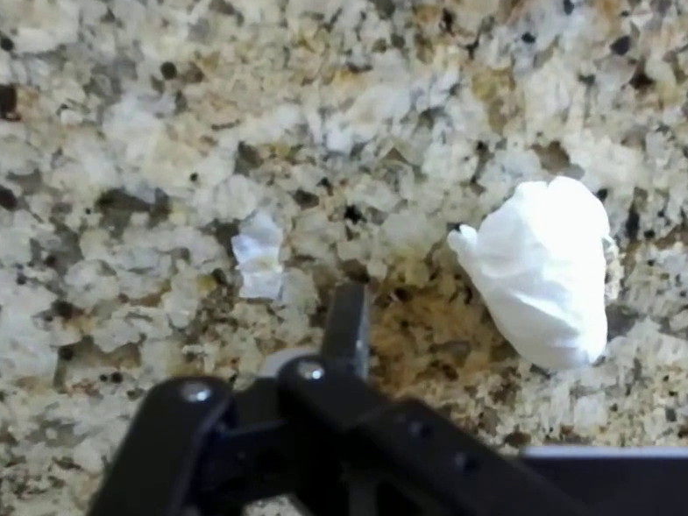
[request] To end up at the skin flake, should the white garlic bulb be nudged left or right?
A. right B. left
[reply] B
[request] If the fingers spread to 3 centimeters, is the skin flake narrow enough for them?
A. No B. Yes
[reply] B
